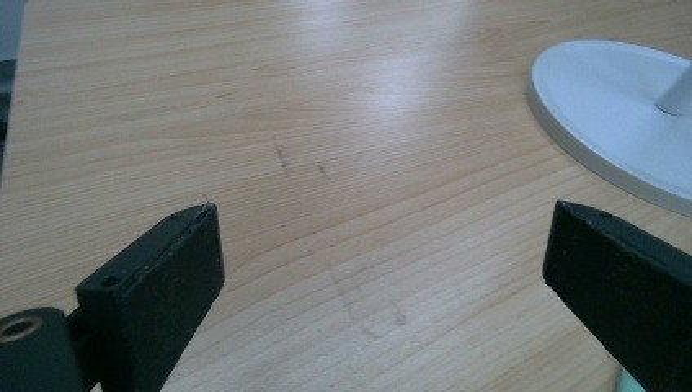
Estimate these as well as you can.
Question: which of point (186,102) and point (678,271) does the camera see from farther away
Answer: Point (186,102)

Question: Find the depth of point (250,206). [millimeters]
Answer: 194 mm

Question: How much more distant from the viewpoint is point (545,103) than point (17,195)? [millimeters]
Answer: 74 mm

Question: What distance is point (255,307) from the camera at? [millimeters]
Answer: 159 mm

Question: Give me the depth of point (635,358). [millimeters]
Answer: 68 mm

Question: Give the 3D distance separating point (545,103) and point (17,195). [millimeters]
Answer: 341 mm

